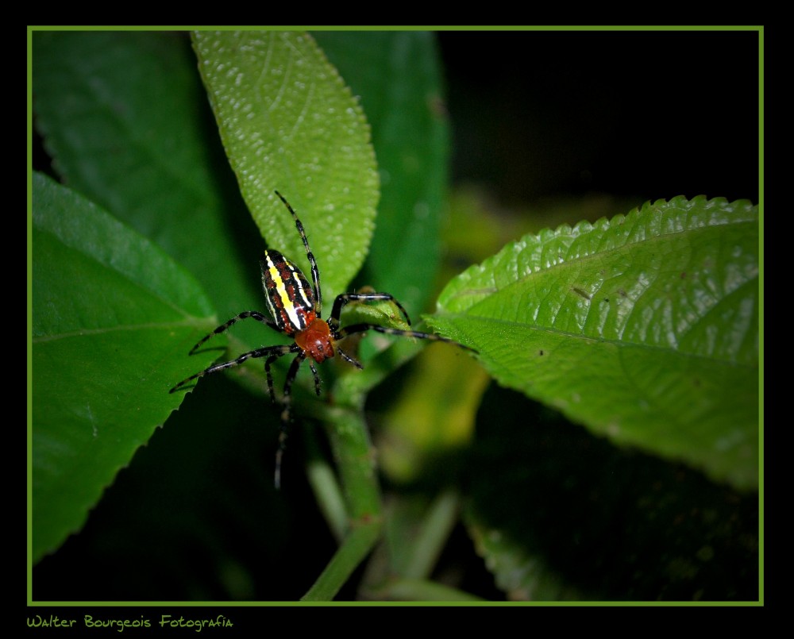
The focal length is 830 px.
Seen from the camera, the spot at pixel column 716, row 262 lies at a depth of 82 millimetres.
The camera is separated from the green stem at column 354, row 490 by 105 millimetres.
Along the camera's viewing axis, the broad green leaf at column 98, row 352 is 92 millimetres out.
